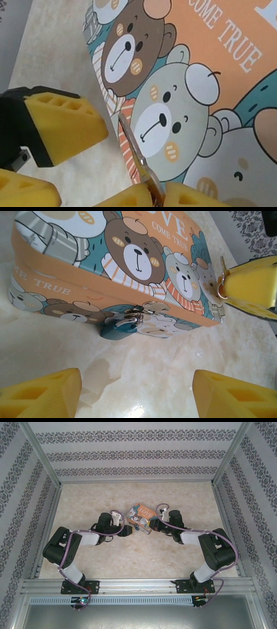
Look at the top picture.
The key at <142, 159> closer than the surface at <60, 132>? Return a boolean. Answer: True
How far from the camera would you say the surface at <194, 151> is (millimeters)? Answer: About 106 millimeters
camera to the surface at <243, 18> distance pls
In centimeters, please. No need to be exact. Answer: About 10 centimeters
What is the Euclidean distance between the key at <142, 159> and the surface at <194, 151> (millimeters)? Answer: About 27 millimeters
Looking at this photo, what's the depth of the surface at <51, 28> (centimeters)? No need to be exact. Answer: About 50 centimeters
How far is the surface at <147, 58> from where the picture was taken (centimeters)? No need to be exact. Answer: About 14 centimeters
